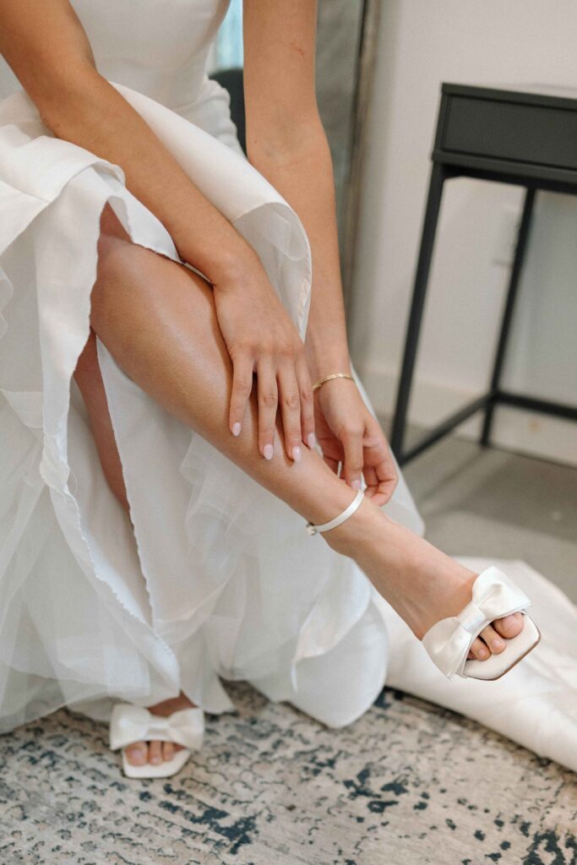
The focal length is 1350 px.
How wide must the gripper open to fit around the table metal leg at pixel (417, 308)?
0.02 m.
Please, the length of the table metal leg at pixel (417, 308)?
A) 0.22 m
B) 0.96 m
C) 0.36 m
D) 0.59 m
D)
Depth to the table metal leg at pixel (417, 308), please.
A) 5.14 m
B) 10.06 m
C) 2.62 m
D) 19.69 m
C)
